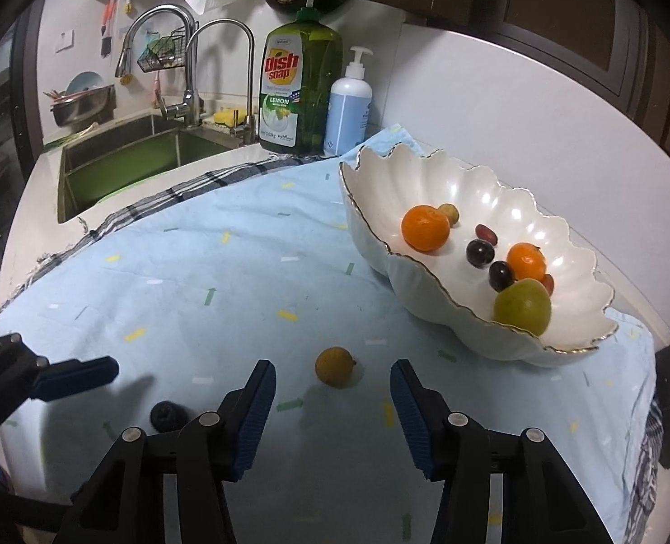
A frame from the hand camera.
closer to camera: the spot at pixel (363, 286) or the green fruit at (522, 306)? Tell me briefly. Looks like the green fruit at (522, 306).
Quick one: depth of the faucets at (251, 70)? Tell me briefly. 379 mm or so.
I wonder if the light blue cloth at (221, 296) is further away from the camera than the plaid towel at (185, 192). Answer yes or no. No
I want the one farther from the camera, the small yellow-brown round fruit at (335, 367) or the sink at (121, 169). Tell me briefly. Looks like the sink.
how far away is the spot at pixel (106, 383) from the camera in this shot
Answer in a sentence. The depth is 107 mm.
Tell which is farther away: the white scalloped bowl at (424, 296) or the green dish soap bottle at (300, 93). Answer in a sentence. I think the green dish soap bottle.
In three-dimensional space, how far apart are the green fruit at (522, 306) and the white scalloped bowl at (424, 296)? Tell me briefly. ~88 mm
